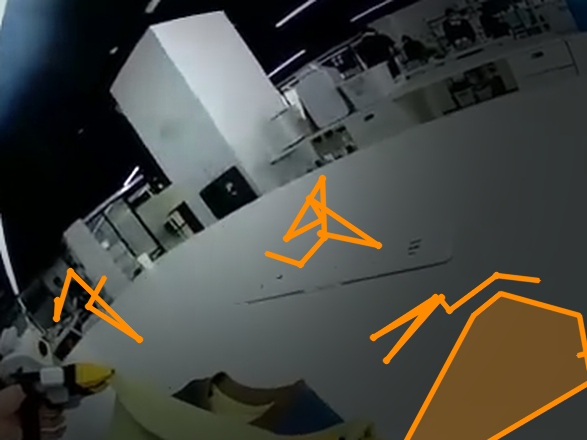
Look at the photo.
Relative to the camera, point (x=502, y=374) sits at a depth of fifteen centimetres.
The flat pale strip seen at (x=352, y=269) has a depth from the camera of thirty-six centimetres.
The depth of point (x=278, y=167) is two hundred ninety-five centimetres.
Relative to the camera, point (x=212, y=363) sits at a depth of thirty-seven centimetres.
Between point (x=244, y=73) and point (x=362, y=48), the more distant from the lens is point (x=362, y=48).
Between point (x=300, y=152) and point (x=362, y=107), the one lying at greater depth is point (x=300, y=152).
